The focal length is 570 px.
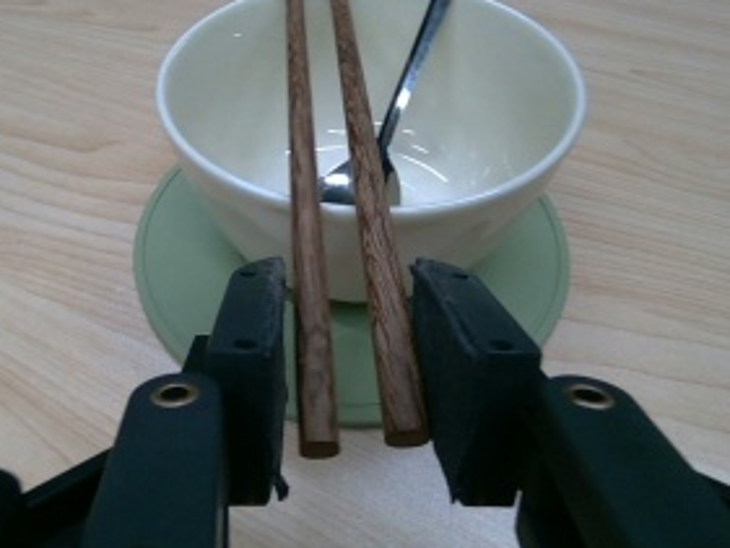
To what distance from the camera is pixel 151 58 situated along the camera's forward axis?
298 millimetres

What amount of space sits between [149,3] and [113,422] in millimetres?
281

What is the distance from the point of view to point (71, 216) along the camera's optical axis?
0.218 meters

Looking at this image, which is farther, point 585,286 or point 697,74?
point 697,74

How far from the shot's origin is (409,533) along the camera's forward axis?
15.0 cm

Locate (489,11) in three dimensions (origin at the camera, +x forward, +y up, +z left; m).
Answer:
(0.195, 0.087, -0.041)

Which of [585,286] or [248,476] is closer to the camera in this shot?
[248,476]

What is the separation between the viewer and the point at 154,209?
21.7cm

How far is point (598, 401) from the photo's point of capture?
0.073 m

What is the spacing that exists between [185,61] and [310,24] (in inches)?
2.19

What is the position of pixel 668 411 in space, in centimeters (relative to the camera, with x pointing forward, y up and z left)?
(17.9, -4.2, -9.1)

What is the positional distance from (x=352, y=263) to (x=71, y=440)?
101 mm

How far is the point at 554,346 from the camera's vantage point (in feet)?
0.631

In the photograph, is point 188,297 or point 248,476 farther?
point 188,297

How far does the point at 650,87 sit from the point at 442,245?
0.702 feet

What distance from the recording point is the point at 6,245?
0.677 ft

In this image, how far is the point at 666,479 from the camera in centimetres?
6.0

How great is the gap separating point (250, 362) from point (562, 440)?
3.9 cm

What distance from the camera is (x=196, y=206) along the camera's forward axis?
0.718ft

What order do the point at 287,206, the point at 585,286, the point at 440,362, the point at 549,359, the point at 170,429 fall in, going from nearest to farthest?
the point at 170,429
the point at 440,362
the point at 287,206
the point at 549,359
the point at 585,286

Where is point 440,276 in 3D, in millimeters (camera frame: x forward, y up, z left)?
(94, 0, -12)

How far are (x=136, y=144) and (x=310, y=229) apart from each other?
180 millimetres

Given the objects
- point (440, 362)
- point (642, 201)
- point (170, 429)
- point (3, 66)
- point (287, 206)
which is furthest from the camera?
point (3, 66)
